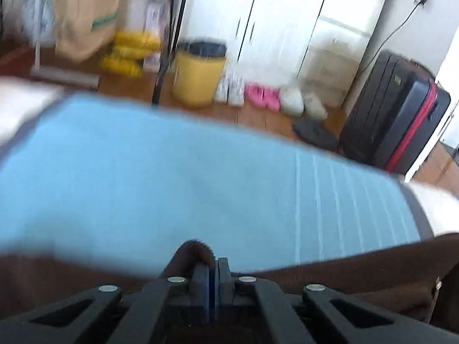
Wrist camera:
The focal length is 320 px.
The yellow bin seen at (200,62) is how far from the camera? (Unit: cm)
Looks like 120.9 cm.
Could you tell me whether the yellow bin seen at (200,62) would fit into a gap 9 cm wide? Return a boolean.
False
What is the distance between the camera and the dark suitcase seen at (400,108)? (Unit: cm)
The camera is 89.8 cm from the dark suitcase seen at (400,108).
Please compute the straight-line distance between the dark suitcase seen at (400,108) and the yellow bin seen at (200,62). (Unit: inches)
Roughly 30.9 in in a straight line.
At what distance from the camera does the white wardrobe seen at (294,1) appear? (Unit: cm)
About 132.4 cm.
